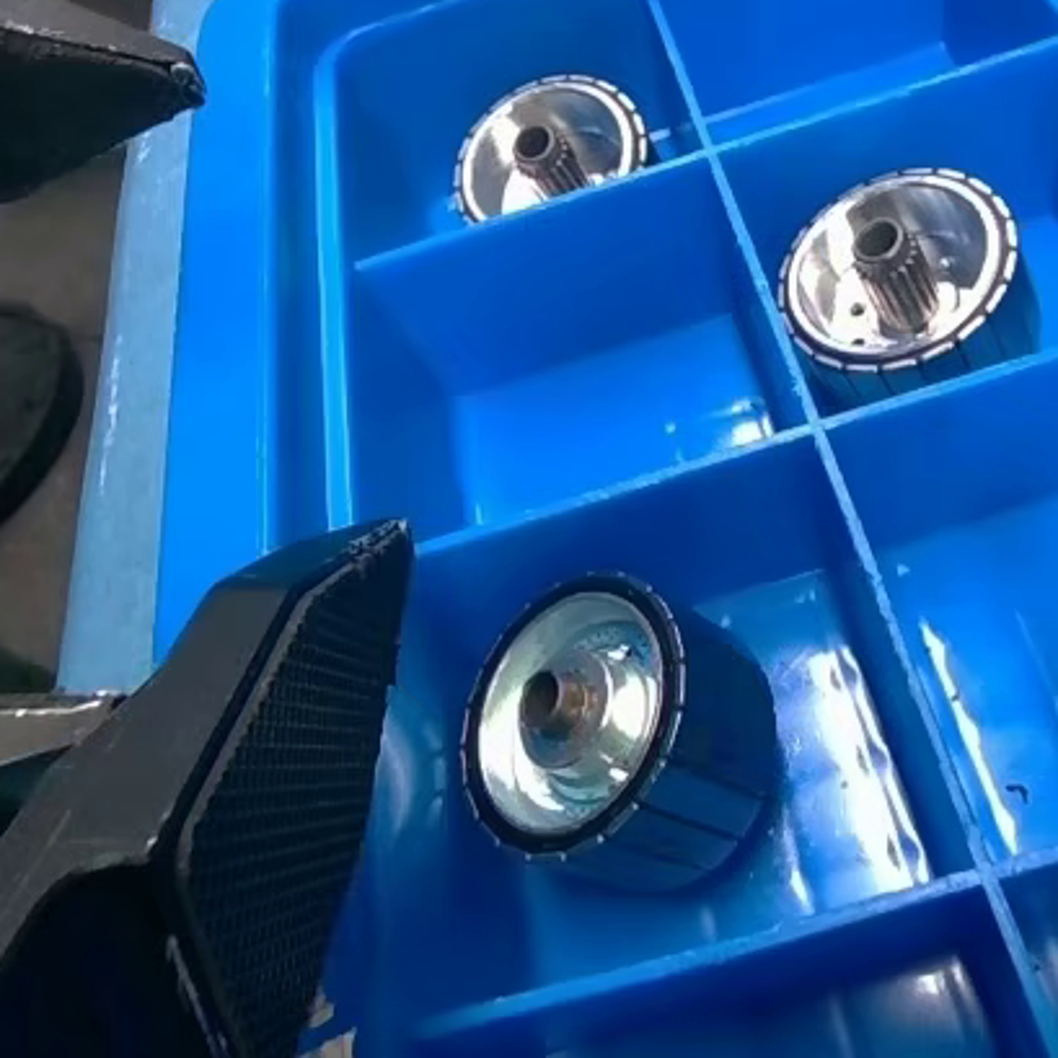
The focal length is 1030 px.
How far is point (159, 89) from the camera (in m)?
0.106
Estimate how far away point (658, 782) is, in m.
0.112
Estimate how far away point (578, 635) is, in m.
0.125
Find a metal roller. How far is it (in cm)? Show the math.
Position in the image: (616, 748)
Opposite edges: (486, 667), (755, 817)
Size in the image = √((755 − 486)² + (817 − 667)²) = 308 px
Real size ≈ 3.7 cm
Distance = focal length × real size ÷ size in the image = 1030 × 3.7 ÷ 308 = 12.4 cm
